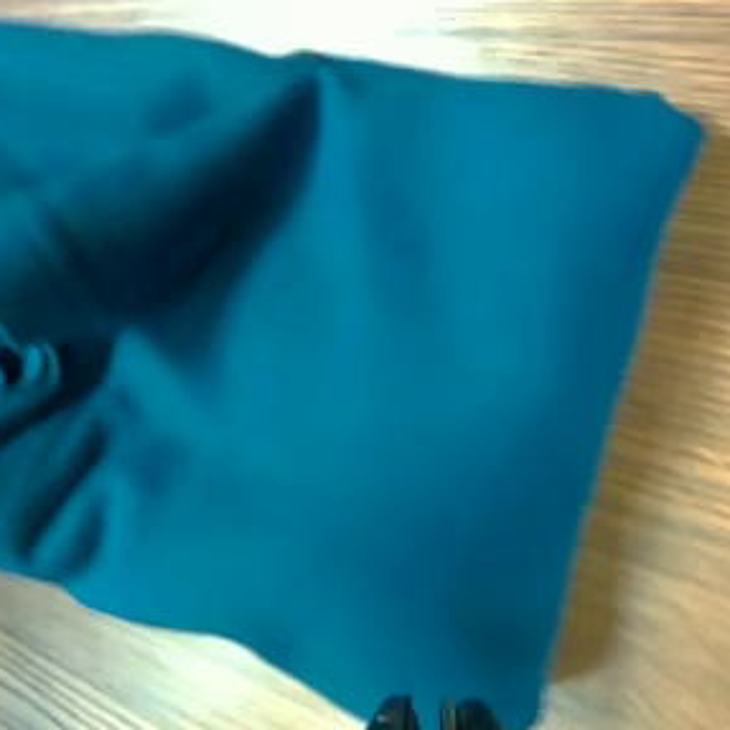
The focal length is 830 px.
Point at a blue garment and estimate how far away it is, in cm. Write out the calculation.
Location: (204, 293)
Opposite edges: (102, 609), (173, 36)
Size in the image = sqrt((173 - 102)^2 + (609 - 36)^2) = 577 px
Actual size ≈ 17.6 cm
Distance = focal length * actual size / size in the image = 830 * 17.6 / 577 = 25.3 cm
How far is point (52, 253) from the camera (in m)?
0.23
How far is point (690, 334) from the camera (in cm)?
18.7
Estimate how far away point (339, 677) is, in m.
0.23
